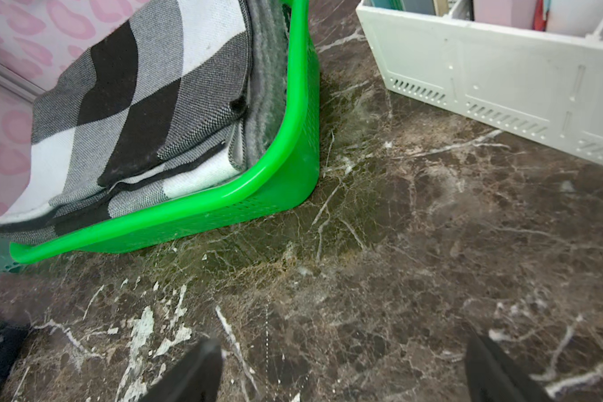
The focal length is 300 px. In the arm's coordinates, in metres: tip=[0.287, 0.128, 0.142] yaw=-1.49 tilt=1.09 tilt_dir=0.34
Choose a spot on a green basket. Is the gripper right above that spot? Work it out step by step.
Green basket: pixel (153, 222)
Spot straight below the gripper: (428, 374)
Error right in the image ~ -0.175 m
Error up in the image ~ 0.092 m
Image right, in the arm's axes = (cos(yaw), sin(yaw)) = (cos(-1.49), sin(-1.49)) = (0.081, -0.997)
Image up, in the arm's axes = (-sin(yaw), cos(yaw)) = (0.997, 0.081)
Move = error right * image right + error up * image up = -0.175 * (0.081, -0.997) + 0.092 * (0.997, 0.081) = (0.078, 0.182) m
Goal = tip + move = (0.287, 0.128) + (0.078, 0.182) = (0.365, 0.310) m
Distance to move = sqrt(0.078**2 + 0.182**2) = 0.198 m
Lined up (within 0.02 m)? 0.198 >= 0.02, so no
